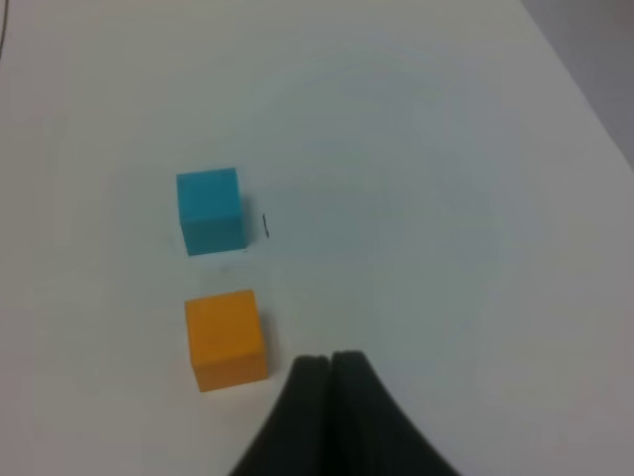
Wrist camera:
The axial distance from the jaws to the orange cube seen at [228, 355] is 19.3 cm.
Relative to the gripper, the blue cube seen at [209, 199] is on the left.
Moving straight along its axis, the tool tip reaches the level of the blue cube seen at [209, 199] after 28.6 cm.
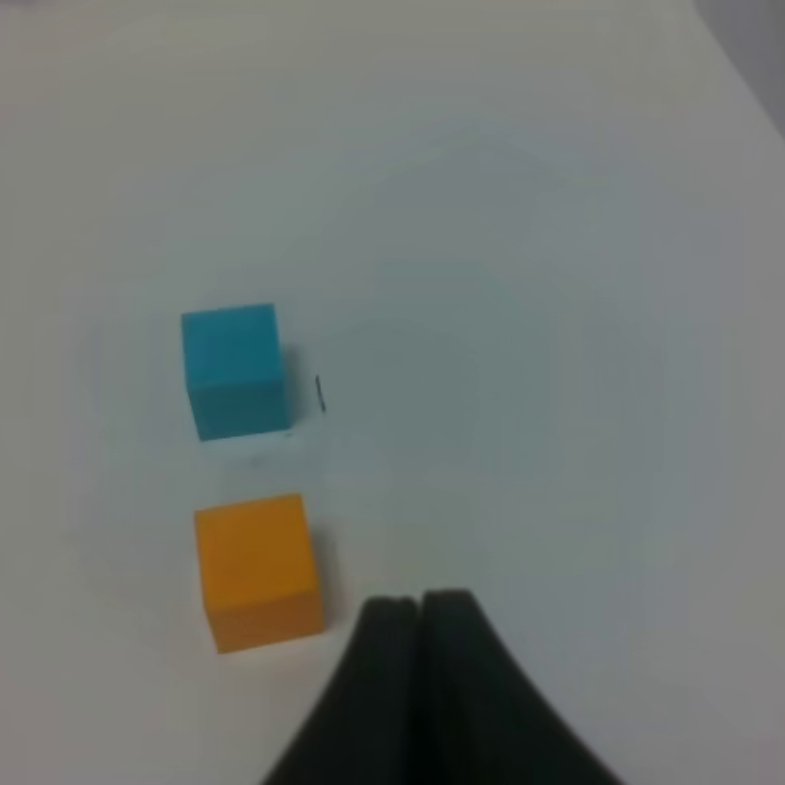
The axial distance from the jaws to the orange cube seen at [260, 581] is 19.7 cm.
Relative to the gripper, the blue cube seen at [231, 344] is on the left.
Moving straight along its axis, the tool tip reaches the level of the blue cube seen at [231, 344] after 29.0 cm.
